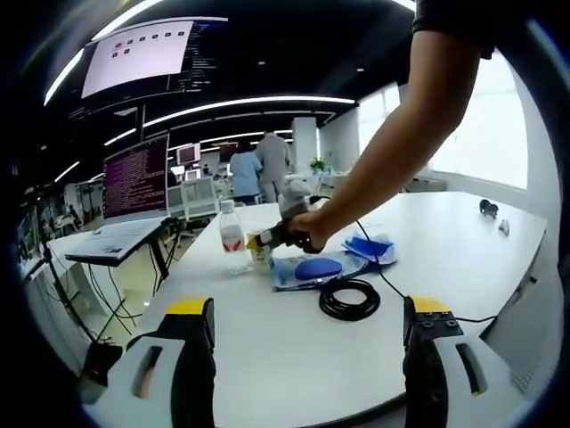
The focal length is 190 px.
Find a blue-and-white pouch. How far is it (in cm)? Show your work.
Position in the image: (313, 270)
Opposite edges: (272, 275), (366, 265)
Apparent size = √((366 - 272)² + (275 - 265)²) = 95 px
Real size ≈ 21.5 cm
Depth = focal length · real size / apparent size = 190 · 21.5 / 95 = 43.0 cm
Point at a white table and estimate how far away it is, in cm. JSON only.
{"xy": [276, 357], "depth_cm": 21.6}
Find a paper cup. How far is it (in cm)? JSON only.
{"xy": [262, 251], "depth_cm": 44.4}
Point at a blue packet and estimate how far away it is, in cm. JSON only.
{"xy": [371, 249], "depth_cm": 44.7}
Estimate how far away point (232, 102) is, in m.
3.478
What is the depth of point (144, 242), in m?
0.319
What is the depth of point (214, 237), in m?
0.681
